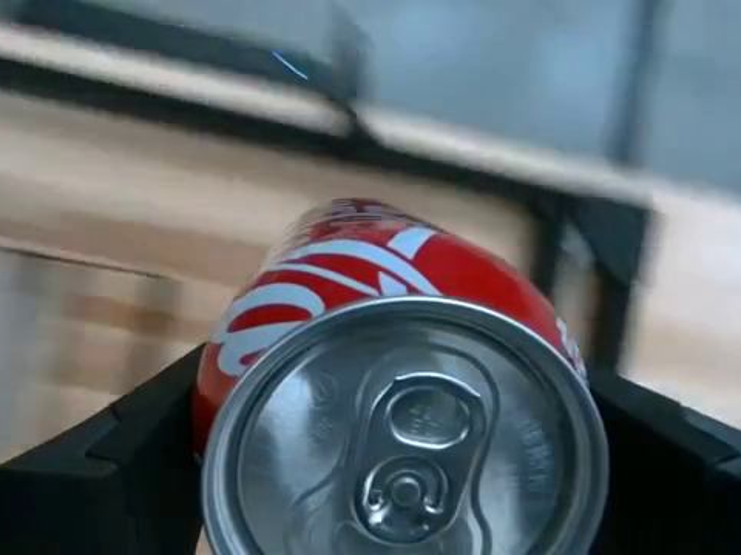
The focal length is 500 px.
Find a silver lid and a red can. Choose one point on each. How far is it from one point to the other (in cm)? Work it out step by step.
Silver lid: pixel (409, 440), depth ~ 7.4 cm
Red can: pixel (360, 252), depth ~ 8.4 cm
Offset in the image plane ~ 2.9 cm
Depth offset = 8.4 - 7.4 = 1.0 cm
Straight-line distance = sqrt(offset in the image plane**2 + depth offset**2) = sqrt(2.9**2 + 1.0**2) = 3.1 cm
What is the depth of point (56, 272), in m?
0.315
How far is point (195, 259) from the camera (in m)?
0.324
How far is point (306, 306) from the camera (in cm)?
7.8
